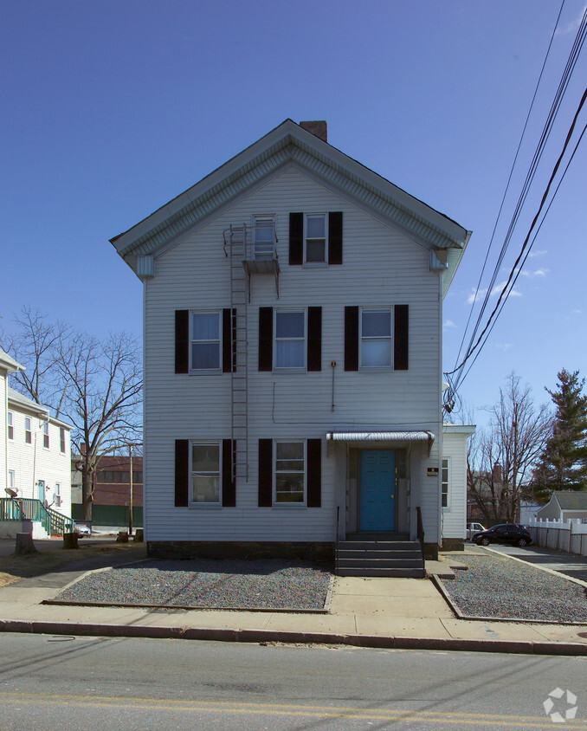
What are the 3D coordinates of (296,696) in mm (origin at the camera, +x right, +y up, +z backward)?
(30, -3284, -6586)

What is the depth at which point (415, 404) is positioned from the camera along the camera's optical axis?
643 inches

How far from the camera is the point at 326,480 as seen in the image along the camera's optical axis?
53.7 feet

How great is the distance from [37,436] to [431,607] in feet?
94.7

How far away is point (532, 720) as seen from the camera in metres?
5.93

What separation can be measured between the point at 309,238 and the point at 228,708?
12789mm

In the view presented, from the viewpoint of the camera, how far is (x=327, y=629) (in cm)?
973

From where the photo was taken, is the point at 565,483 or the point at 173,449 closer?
the point at 173,449

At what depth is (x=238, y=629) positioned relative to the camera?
957 cm

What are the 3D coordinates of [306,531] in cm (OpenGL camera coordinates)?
(33, -405, -1623)

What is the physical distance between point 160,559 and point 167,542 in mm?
423

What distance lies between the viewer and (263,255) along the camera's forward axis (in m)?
17.0

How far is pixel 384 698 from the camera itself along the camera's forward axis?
6570 millimetres

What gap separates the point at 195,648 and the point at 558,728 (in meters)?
4.85

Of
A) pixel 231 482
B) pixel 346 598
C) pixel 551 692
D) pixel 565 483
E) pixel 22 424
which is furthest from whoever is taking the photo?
pixel 565 483

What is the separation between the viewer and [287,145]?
17219mm

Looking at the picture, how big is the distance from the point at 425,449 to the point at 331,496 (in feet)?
8.43

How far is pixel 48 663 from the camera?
7.80m

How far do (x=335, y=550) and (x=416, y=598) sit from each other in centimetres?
325

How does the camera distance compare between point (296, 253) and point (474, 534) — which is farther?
point (474, 534)

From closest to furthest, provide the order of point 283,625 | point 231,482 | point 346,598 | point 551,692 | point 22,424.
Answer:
point 551,692 < point 283,625 < point 346,598 < point 231,482 < point 22,424

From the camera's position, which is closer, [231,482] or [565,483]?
[231,482]

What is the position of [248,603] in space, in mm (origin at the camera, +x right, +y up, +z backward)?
(-775, -4051, -11320)
